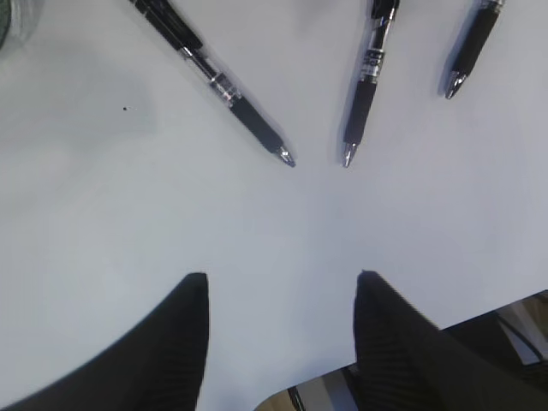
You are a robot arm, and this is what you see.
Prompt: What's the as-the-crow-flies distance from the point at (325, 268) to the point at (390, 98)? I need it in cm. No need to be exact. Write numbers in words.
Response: Twelve centimetres

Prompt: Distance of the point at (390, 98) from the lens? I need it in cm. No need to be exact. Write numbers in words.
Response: Twenty-seven centimetres

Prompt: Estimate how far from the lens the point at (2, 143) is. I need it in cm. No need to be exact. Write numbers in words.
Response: Twenty-five centimetres

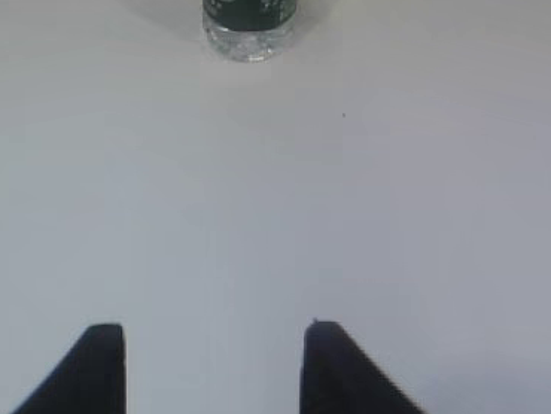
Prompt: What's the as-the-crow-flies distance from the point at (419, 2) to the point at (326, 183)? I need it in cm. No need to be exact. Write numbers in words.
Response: Seventeen centimetres

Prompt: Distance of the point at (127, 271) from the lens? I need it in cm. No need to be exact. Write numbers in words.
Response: Thirty-eight centimetres

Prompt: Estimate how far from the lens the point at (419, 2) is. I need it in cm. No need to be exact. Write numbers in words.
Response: Fifty-one centimetres

